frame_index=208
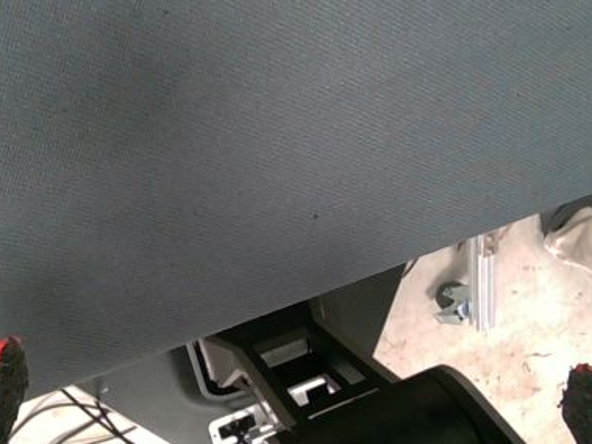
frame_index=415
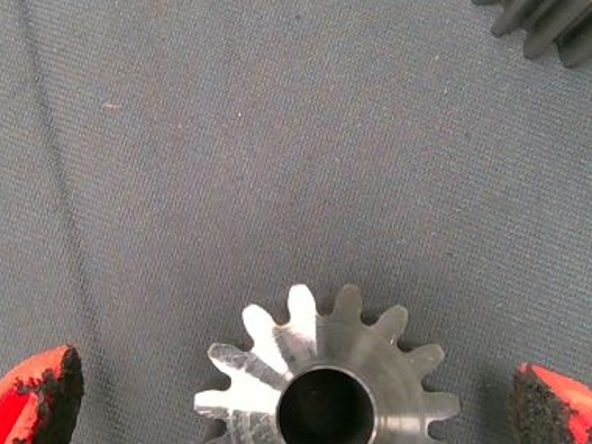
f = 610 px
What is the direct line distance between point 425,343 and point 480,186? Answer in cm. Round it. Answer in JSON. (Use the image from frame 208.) {"answer_cm": 137}
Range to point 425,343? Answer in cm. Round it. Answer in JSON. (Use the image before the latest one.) {"answer_cm": 152}
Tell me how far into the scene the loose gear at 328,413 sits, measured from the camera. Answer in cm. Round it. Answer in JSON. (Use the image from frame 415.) {"answer_cm": 10}
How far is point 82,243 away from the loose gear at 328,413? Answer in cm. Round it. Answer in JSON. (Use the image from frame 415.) {"answer_cm": 6}
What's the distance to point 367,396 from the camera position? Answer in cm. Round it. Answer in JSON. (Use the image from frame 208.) {"answer_cm": 52}
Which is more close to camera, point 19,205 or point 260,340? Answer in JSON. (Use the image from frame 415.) {"answer": "point 260,340"}
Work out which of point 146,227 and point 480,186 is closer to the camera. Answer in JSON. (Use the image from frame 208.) {"answer": "point 146,227"}
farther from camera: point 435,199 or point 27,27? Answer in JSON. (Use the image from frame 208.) {"answer": "point 435,199"}
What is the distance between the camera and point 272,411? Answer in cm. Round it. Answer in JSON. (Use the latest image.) {"answer_cm": 9}
